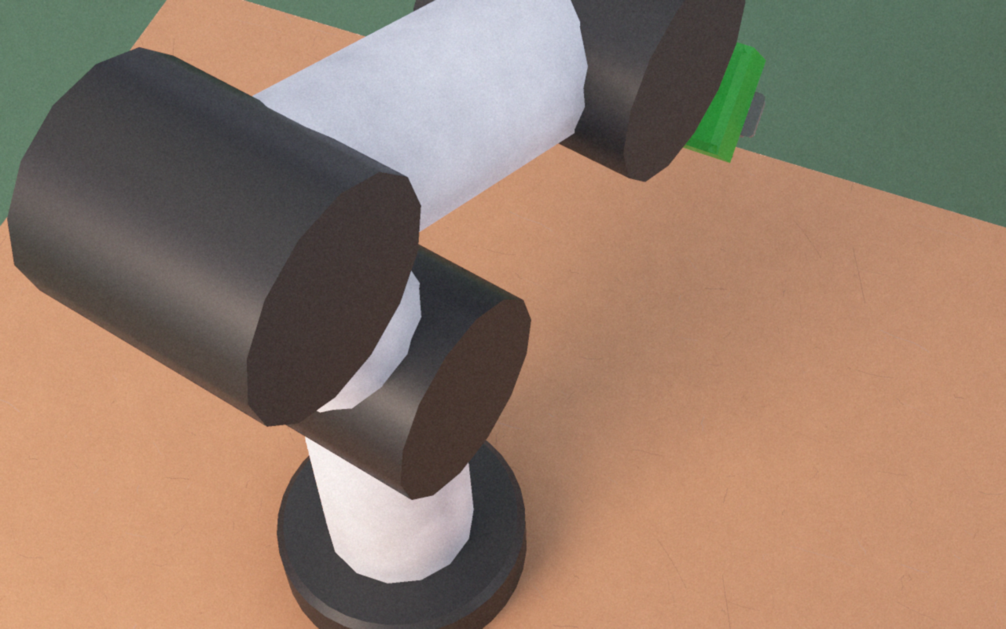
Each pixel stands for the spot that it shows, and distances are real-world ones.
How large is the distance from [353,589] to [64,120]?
0.368 meters

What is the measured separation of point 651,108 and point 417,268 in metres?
0.121

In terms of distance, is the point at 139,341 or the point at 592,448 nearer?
the point at 139,341

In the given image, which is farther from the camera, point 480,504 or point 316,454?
point 480,504

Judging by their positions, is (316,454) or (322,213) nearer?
(322,213)

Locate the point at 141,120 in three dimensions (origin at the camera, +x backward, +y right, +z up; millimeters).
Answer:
(-602, -123, 66)

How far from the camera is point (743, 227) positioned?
3.497ft

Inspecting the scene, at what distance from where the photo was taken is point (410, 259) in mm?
652

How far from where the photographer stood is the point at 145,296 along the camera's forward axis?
59.3cm

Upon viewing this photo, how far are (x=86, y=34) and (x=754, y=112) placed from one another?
1.287 meters

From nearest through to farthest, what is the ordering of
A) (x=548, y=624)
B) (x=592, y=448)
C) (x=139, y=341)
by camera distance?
(x=139, y=341) < (x=548, y=624) < (x=592, y=448)

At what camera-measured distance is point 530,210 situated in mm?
1080

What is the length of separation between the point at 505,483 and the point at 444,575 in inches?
2.44

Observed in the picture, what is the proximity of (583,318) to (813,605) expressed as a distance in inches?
8.60

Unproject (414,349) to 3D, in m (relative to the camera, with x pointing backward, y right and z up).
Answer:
(-0.730, -0.037, -0.014)

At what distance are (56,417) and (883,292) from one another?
48.4 cm

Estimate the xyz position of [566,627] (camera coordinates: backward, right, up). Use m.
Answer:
(-0.922, 0.033, -0.164)

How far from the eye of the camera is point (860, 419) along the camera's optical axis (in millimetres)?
986

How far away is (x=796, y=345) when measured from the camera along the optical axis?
3.334 ft

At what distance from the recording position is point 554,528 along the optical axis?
955mm

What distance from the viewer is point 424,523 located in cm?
85.9

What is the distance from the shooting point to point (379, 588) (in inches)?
35.43

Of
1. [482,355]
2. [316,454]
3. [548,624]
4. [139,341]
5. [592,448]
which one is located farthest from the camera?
[592,448]
